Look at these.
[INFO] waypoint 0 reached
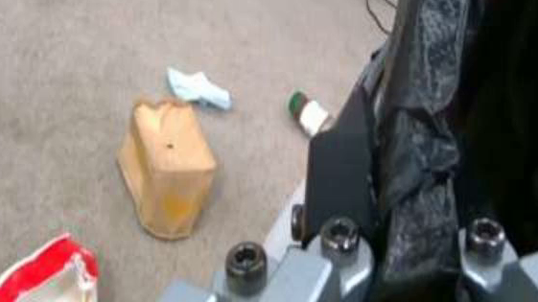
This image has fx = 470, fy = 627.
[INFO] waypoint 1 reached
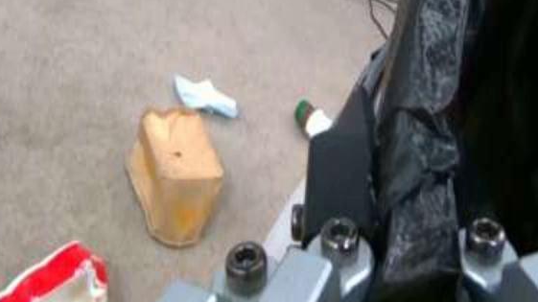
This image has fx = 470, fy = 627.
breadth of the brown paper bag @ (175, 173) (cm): 12.9
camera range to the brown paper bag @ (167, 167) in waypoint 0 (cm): 64.0
